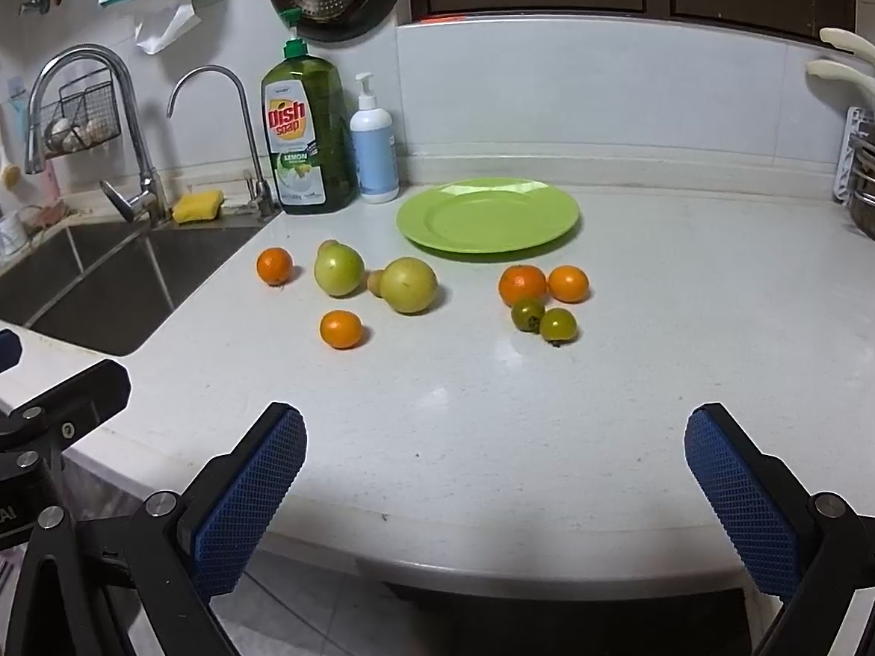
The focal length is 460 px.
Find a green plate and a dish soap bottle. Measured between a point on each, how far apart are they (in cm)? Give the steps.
Green plate: at (474, 214), depth ~ 59.2 cm
Dish soap bottle: at (300, 93), depth ~ 54.1 cm
Gap across the image ~ 28.3 cm
Depth gap = 59.2 - 54.1 = 5.1 cm
Straight-line distance = sqrt(gap across the image**2 + depth gap**2) = sqrt(28.3**2 + 5.1**2) = 28.8 cm
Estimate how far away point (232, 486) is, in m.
0.072
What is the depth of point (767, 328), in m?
0.368
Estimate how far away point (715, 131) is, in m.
0.629
